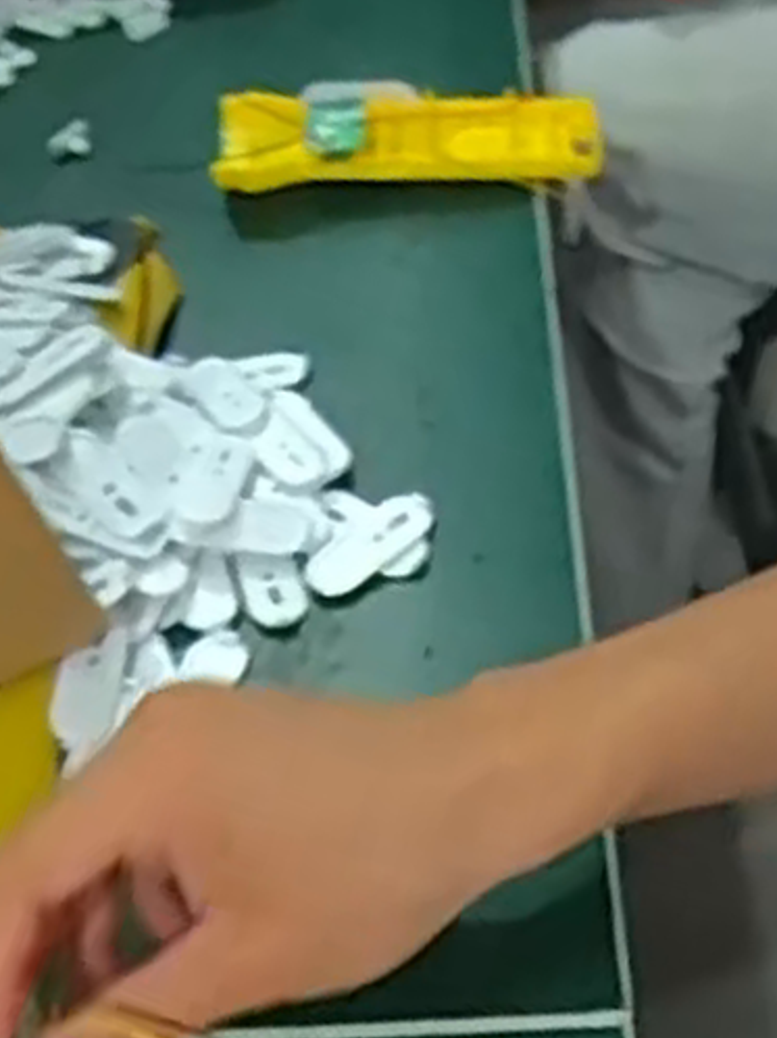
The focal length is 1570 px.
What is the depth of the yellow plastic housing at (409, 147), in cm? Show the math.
Edge pixels: (217, 147), (603, 135)
True span: about 16.6 cm
Span in the image = sqrt((603 - 217)^2 + (147 - 135)^2) = 386 px
Distance from the camera = focal length * true span / span in the image = 1570 * 16.6 / 386 = 67.5 cm
